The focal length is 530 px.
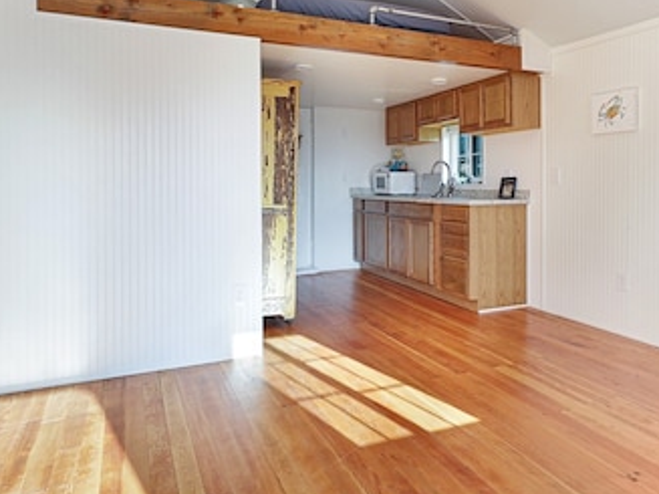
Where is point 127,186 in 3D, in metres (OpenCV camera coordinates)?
(-1.13, -0.36, 3.17)

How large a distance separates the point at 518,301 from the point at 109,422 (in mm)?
3230

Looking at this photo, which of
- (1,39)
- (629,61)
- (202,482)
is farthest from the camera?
(629,61)

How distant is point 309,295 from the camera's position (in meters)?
5.28

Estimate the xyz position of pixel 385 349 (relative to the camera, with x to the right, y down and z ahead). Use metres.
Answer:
(0.39, 0.65, 3.56)

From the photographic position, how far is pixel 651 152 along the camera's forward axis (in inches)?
130

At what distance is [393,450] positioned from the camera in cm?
226

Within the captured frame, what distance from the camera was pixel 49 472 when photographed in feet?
7.38

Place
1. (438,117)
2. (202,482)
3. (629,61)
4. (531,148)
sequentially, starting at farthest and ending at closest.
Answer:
(438,117), (531,148), (629,61), (202,482)

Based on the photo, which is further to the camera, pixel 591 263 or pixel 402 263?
pixel 402 263

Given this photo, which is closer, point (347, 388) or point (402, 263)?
point (347, 388)

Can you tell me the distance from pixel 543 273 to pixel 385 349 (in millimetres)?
1674

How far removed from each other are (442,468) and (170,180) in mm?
2182

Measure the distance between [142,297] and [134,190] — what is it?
62cm

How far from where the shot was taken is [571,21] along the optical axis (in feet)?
11.8

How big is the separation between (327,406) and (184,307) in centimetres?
115

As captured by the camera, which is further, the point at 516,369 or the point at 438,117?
the point at 438,117

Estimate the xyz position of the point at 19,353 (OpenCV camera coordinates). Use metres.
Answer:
(-1.61, 0.54, 3.06)

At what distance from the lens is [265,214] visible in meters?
3.97

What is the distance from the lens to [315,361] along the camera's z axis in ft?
11.1

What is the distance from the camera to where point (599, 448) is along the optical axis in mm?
2184

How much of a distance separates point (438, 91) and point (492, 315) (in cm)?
236

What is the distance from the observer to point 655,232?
333 centimetres
